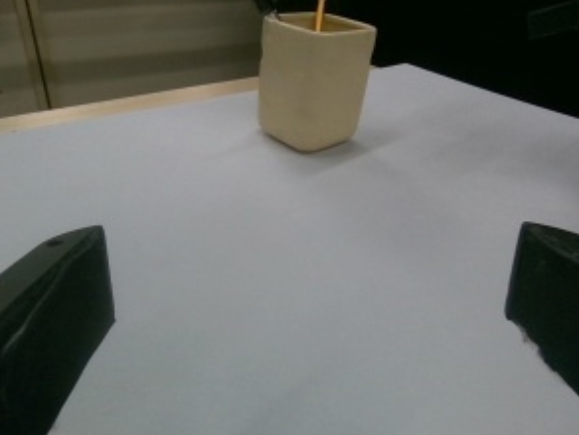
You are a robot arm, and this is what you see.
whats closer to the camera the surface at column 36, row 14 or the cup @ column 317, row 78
That's the cup @ column 317, row 78.
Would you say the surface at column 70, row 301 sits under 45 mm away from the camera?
no
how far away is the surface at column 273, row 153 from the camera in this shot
The depth is 405 mm.
